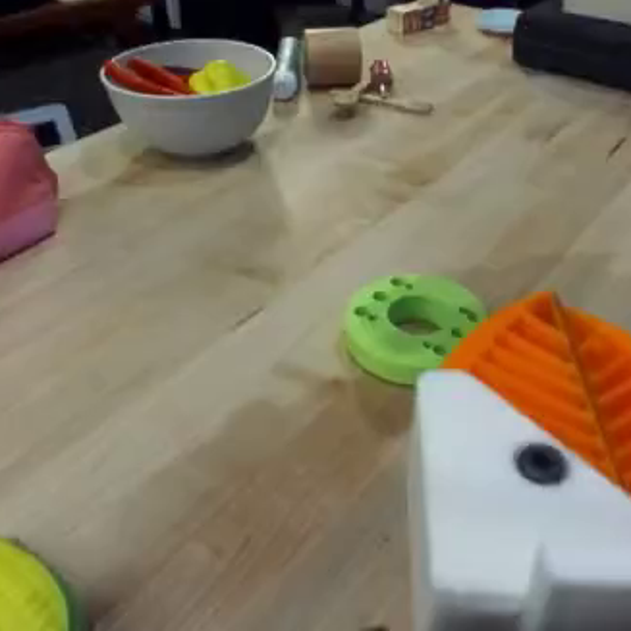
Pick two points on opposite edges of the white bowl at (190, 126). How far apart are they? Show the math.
Physical size: about 13.3 cm
Edges: (110, 97), (269, 97)
Size in pixels = 269 - 110 = 159 px
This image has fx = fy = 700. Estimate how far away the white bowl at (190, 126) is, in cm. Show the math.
Distance from the camera = focal length * physical size / size in pixels = 700 * 13.3 / 159 = 58.6 cm
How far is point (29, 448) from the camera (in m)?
0.368
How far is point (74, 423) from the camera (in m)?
0.383
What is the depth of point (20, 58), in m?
3.404
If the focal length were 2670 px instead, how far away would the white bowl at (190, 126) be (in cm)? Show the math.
Distance from the camera = focal length * physical size / size in pixels = 2670 * 13.3 / 159 = 223.3 cm
